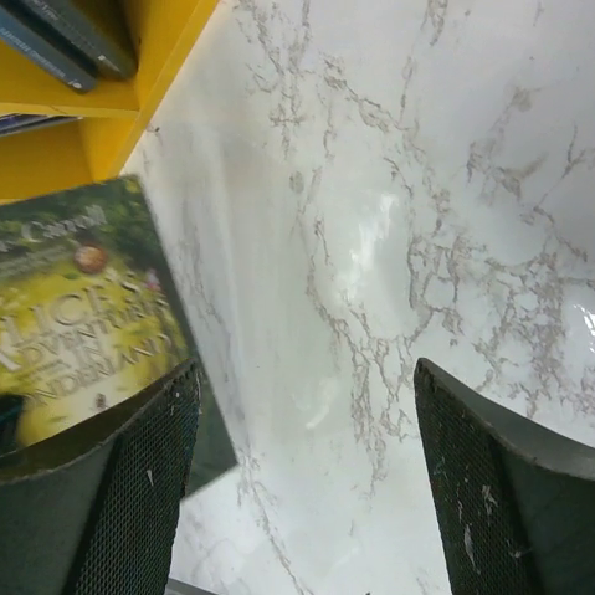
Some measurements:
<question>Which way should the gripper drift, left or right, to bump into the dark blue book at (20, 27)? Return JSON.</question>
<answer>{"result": "left"}</answer>
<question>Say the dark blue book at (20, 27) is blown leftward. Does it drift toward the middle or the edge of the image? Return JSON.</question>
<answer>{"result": "the edge"}</answer>
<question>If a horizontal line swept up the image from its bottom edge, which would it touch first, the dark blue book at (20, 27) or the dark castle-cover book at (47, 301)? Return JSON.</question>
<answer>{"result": "the dark castle-cover book"}</answer>
